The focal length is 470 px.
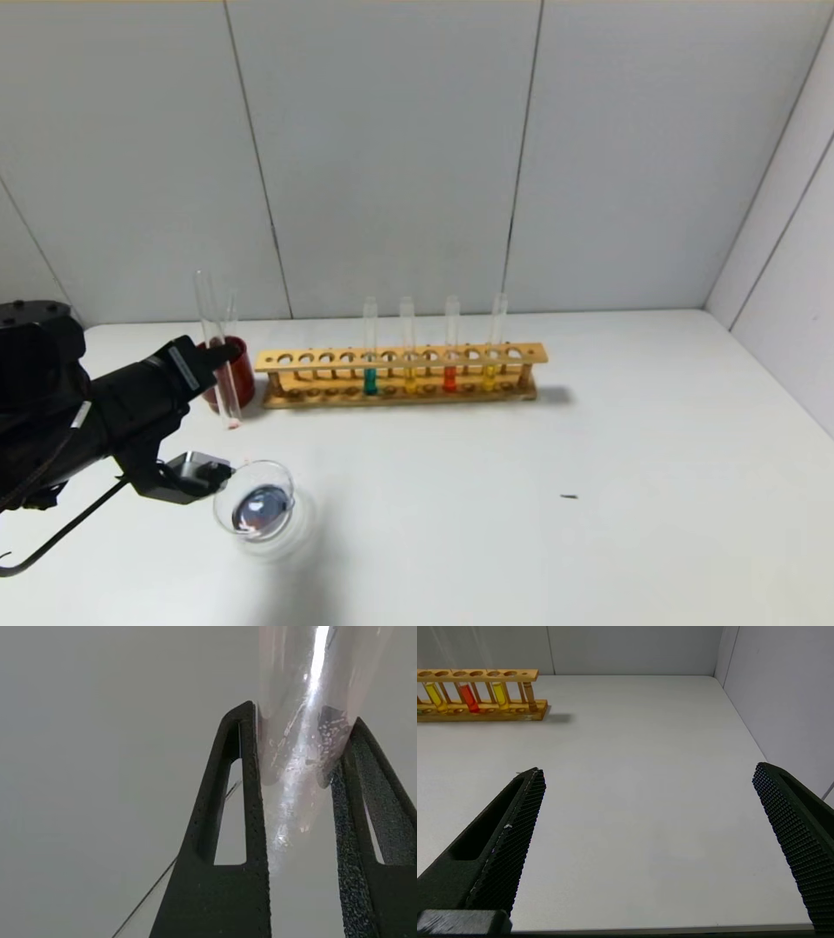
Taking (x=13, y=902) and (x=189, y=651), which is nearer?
(x=189, y=651)

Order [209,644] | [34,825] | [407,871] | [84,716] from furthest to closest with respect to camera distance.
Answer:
[34,825], [84,716], [209,644], [407,871]

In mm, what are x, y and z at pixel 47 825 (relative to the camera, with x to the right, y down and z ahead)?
(-165, 44, 515)

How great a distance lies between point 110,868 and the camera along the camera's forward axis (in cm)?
51.9

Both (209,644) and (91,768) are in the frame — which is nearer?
(209,644)

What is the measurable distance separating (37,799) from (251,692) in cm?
24.9

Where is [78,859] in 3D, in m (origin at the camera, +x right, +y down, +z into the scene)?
(-0.135, 0.080, 0.522)

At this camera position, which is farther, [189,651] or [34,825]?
[34,825]

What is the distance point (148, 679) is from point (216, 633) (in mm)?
78

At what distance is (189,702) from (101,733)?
95 mm

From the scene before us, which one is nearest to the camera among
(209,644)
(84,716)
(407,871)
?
(407,871)

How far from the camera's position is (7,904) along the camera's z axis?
553 millimetres

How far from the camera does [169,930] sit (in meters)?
0.074

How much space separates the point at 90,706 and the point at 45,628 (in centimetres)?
8.3

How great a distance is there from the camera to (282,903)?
19.66 inches

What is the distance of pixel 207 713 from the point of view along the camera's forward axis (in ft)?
1.468

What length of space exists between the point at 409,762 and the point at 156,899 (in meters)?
0.296

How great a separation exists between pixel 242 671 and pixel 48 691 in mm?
190

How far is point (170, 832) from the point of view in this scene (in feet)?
1.623

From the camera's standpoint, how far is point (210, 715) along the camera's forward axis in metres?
0.447

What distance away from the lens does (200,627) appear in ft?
1.386

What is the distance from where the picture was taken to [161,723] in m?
0.458

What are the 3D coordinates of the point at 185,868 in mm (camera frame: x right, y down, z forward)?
(-4, 15, 84)
